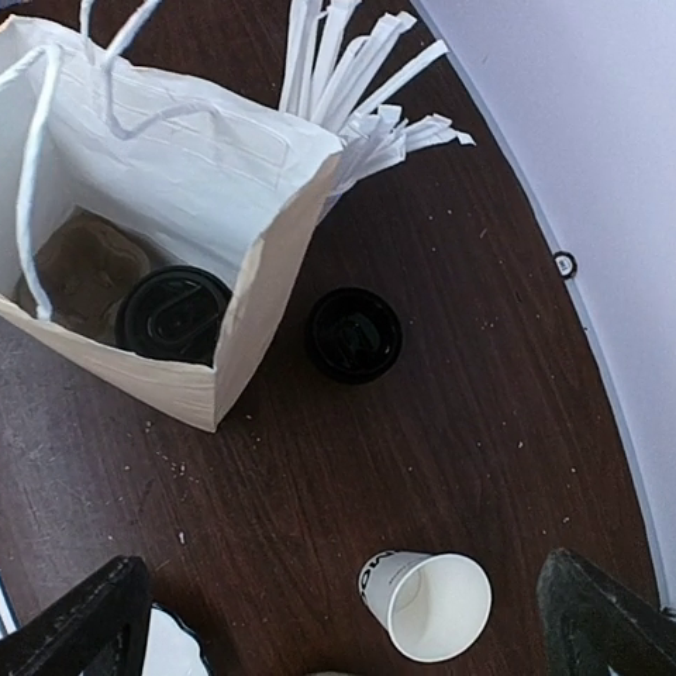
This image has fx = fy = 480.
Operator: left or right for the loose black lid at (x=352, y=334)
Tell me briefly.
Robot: Right, judging by the image.
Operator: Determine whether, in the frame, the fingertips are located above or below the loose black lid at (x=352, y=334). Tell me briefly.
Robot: In the frame, the fingertips are below the loose black lid at (x=352, y=334).
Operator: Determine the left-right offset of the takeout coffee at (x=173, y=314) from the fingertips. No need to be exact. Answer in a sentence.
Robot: My estimate is 11 cm to the left.
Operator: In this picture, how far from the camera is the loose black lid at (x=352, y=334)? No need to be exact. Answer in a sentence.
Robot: The depth is 45 cm.
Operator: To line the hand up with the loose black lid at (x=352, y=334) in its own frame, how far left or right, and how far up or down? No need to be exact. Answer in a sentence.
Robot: Move 1 cm to the right and 9 cm down.
